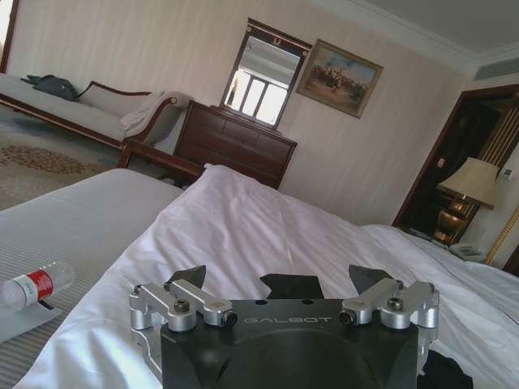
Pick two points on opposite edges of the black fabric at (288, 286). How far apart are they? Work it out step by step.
Physical span: about 11.8 cm
Opposite edges: (268, 286), (319, 286)
Span in pixels = 319 - 268 = 51 px
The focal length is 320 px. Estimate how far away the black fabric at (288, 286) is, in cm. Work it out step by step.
Distance from the camera = focal length * physical span / span in pixels = 320 * 11.8 / 51 = 74.0 cm
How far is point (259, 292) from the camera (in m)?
0.718
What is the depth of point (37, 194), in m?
2.005
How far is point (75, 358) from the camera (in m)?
0.379
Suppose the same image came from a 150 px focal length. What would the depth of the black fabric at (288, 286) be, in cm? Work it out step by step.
Distance from the camera = focal length * physical span / span in pixels = 150 * 11.8 / 51 = 34.7 cm
